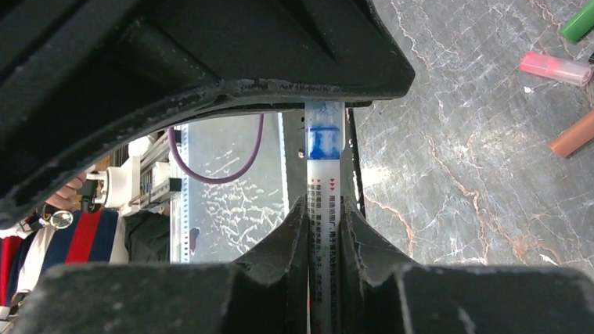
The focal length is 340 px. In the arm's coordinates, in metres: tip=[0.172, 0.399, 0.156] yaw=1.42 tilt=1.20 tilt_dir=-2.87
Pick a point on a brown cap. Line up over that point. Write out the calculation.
Brown cap: pixel (591, 126)
Going straight down, the gripper lands at: (473, 204)
Offset right in the image ≈ 0.076 m
Offset up in the image ≈ 0.044 m
Image right, in the arm's axes = (cos(yaw), sin(yaw)) = (cos(1.42), sin(1.42)) = (0.150, 0.989)
Image up, in the arm's axes = (-sin(yaw), cos(yaw)) = (-0.989, 0.150)
Move = offset right × image right + offset up × image up = 0.076 × (0.150, 0.989) + 0.044 × (-0.989, 0.150) = (-0.032, 0.082) m
Target = tip + move = (0.172, 0.399) + (-0.032, 0.082) = (0.140, 0.481) m
Length of the move = √((-0.032)² + 0.082²) = 0.088 m
Already lined up (within 0.02 m)? 0.088 ≥ 0.02, so no
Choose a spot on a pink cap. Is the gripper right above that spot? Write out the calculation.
Pink cap: pixel (567, 71)
Going straight down, the gripper lands at: (473, 204)
Offset right in the image ≈ 0.068 m
Offset up in the image ≈ 0.079 m
Image right, in the arm's axes = (cos(yaw), sin(yaw)) = (cos(1.42), sin(1.42)) = (0.150, 0.989)
Image up, in the arm's axes = (-sin(yaw), cos(yaw)) = (-0.989, 0.150)
Move = offset right × image right + offset up × image up = 0.068 × (0.150, 0.989) + 0.079 × (-0.989, 0.150) = (-0.068, 0.079) m
Target = tip + move = (0.172, 0.399) + (-0.068, 0.079) = (0.104, 0.478) m
Length of the move = √((-0.068)² + 0.079²) = 0.104 m
Lined up (within 0.02 m)? 0.104 ≥ 0.02, so no
